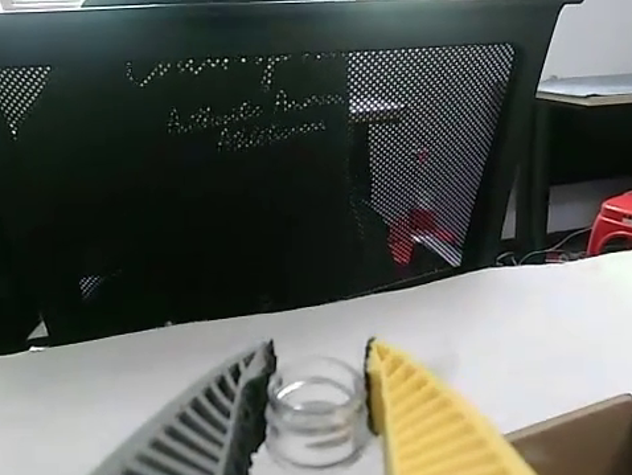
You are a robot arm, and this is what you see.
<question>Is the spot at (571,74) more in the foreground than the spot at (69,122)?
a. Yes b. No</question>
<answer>b.</answer>
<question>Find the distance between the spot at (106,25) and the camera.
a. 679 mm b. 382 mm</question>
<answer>b.</answer>
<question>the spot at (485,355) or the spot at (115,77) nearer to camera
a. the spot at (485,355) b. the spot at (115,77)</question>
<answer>a.</answer>
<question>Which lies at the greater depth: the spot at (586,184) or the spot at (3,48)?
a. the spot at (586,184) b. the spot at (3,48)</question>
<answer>a.</answer>
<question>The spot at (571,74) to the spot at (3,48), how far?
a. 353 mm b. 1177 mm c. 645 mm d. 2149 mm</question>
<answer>d.</answer>
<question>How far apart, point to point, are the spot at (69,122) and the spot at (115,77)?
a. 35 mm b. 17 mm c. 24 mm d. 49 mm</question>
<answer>d.</answer>
